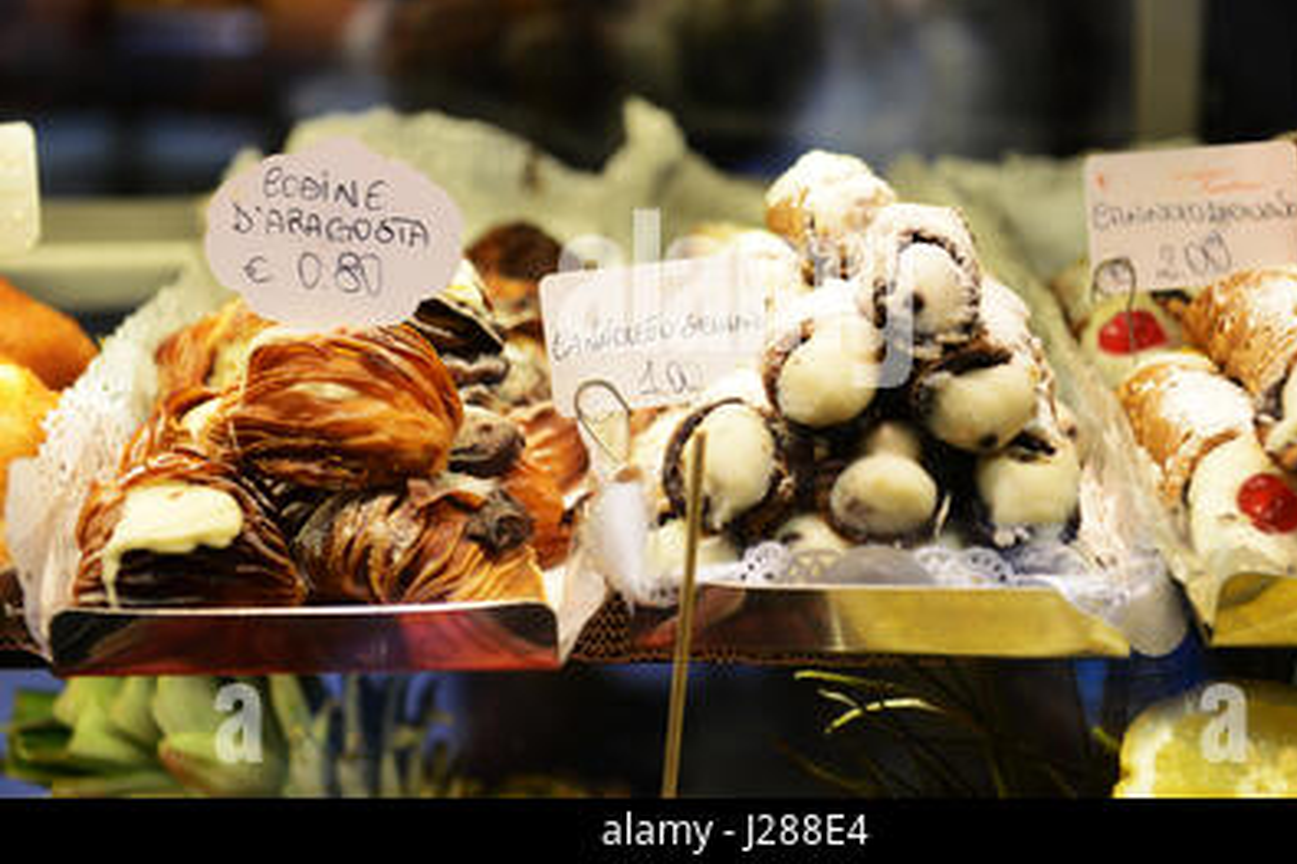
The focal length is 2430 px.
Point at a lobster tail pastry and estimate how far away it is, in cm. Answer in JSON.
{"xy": [182, 540], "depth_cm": 74.7}
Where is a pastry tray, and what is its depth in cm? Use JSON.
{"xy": [307, 642], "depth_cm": 74.2}
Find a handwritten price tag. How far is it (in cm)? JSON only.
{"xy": [333, 238], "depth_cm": 78.3}
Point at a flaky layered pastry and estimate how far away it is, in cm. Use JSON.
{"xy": [339, 409], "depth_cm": 75.8}
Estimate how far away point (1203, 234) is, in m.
0.870
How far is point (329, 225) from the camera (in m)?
0.784
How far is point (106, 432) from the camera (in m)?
0.832
